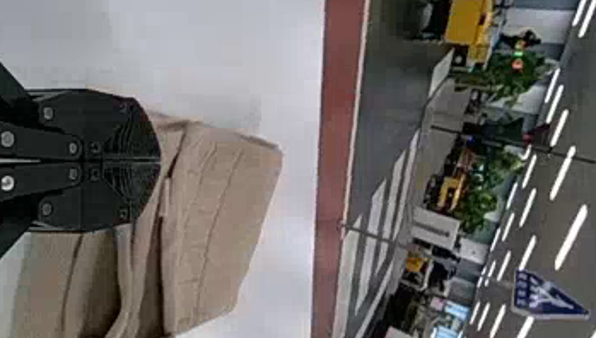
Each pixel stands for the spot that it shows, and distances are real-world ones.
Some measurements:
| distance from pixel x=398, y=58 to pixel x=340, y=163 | 5.1 ft |
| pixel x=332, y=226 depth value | 11.8 ft |
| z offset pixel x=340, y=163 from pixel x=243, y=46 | 9.8 ft |
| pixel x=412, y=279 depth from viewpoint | 27.4 ft |
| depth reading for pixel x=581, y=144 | 22.8 ft |
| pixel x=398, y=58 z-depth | 13.4 ft |
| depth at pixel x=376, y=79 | 11.8 ft |
